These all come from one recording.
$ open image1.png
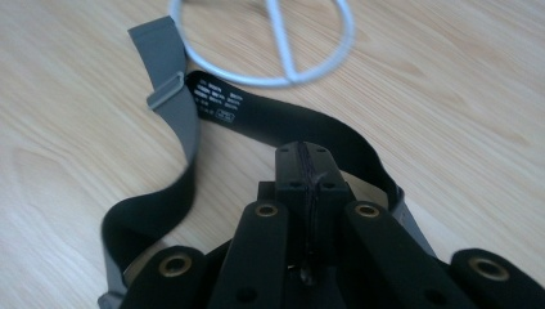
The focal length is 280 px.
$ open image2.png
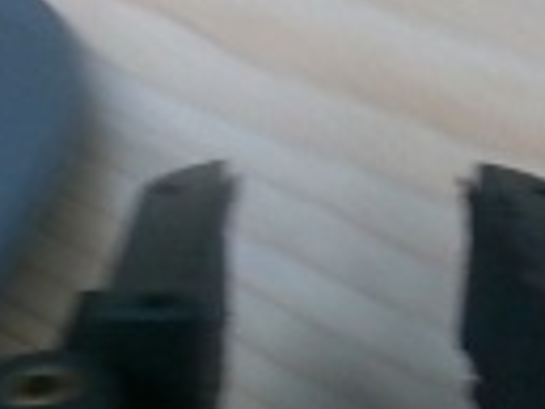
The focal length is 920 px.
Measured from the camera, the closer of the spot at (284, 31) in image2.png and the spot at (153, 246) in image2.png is the spot at (153, 246) in image2.png.
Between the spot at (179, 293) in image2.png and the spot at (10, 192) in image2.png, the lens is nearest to the spot at (179, 293) in image2.png.
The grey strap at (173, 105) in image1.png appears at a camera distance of 0.171 m.
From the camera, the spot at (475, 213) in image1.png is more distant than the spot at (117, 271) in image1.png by 0.064 m.
